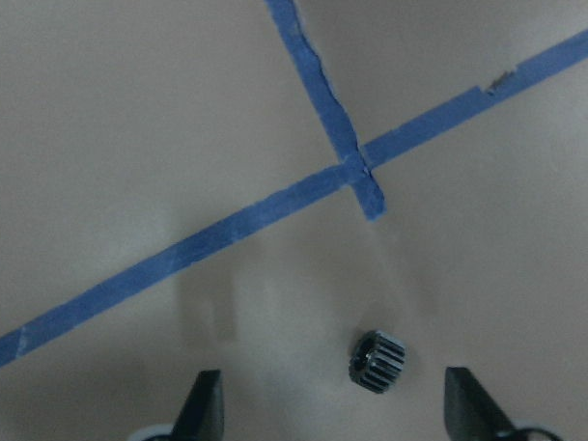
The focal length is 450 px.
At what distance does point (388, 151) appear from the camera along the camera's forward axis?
16.9 cm

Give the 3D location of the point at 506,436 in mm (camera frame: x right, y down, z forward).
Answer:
(53, 54, 109)

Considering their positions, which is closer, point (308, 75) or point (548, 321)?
point (308, 75)

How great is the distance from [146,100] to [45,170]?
0.141 feet

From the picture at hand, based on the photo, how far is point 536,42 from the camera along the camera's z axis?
0.17m

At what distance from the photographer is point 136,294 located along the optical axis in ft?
0.55

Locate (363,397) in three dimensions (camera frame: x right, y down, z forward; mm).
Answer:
(29, 73, 185)

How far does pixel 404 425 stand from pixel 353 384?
0.097ft

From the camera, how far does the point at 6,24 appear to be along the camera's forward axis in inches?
5.88

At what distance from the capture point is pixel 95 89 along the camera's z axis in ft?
0.51

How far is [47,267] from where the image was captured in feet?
0.53

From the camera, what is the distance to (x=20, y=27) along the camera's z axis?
0.15 m

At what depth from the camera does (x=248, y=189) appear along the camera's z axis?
16.6cm

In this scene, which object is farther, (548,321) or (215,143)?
(548,321)

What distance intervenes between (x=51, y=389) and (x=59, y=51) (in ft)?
0.41

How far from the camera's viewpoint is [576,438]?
19.9 centimetres

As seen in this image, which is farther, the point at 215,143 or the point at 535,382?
the point at 535,382

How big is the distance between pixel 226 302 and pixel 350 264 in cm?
5.0

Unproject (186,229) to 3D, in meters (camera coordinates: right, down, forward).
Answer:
(-0.040, 0.003, 0.166)

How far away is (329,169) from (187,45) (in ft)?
0.22

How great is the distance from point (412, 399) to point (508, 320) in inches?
2.04
